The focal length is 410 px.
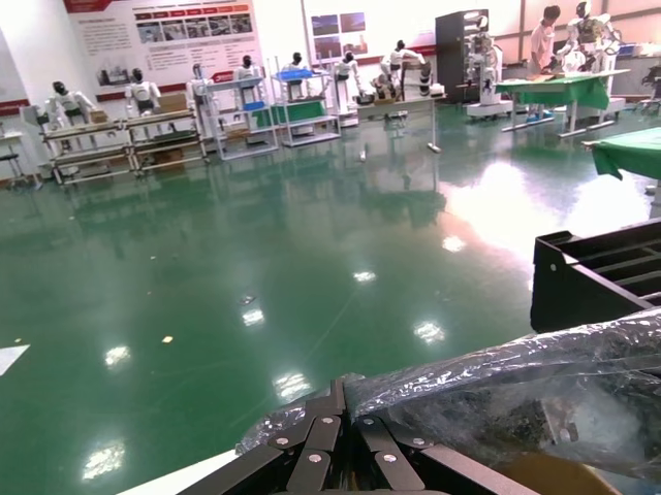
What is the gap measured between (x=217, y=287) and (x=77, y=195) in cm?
383.5

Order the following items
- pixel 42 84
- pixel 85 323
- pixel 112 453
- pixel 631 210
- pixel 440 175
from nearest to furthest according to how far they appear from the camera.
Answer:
1. pixel 112 453
2. pixel 85 323
3. pixel 631 210
4. pixel 440 175
5. pixel 42 84

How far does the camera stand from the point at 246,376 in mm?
1729

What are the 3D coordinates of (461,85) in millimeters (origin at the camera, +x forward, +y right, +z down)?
(6957, 2302, -2775)

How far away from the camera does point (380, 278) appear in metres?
2.339

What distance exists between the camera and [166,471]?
1339 millimetres

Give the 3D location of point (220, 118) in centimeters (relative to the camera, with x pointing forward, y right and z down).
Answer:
(657.2, -174.2, -207.7)

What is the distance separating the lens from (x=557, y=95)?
4828mm

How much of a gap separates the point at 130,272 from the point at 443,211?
2.348 meters

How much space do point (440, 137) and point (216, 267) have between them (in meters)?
3.955

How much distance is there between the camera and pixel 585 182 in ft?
10.951

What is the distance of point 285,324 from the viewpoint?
6.720 feet

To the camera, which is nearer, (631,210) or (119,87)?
(631,210)

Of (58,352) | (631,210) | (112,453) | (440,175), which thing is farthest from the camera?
(440,175)

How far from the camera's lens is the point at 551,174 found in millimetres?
3609

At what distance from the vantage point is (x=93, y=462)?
1418mm

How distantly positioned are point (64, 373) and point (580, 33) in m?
6.332

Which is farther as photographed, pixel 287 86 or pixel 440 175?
pixel 287 86

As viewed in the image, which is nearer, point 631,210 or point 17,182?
point 631,210

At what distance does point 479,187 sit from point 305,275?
1.933m

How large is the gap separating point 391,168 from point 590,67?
9.833ft

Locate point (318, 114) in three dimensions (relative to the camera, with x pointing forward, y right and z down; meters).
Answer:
(6.585, -0.148, -2.126)

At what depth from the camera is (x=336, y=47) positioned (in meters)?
6.938
